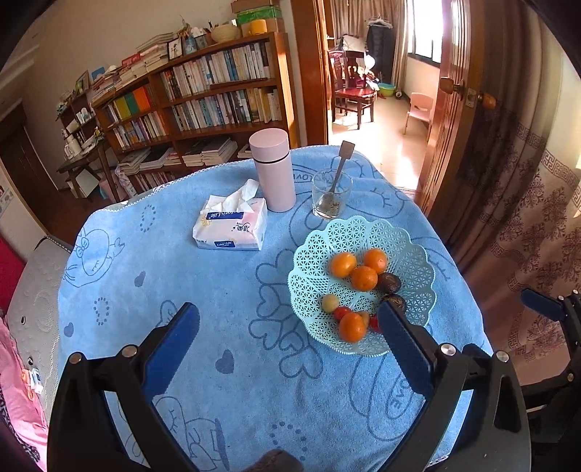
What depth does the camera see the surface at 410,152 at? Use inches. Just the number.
75.6

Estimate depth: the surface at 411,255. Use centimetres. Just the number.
31.7

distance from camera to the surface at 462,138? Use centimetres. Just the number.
45.2

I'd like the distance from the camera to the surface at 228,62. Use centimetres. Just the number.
87.9

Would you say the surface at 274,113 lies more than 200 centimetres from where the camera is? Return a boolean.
False

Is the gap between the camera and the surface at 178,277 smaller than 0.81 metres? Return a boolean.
True

